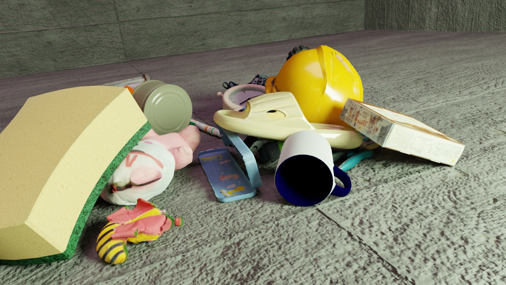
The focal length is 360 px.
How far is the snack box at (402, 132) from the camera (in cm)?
60.6
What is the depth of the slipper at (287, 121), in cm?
61.7
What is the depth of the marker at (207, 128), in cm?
85.2
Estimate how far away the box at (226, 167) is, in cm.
61.3
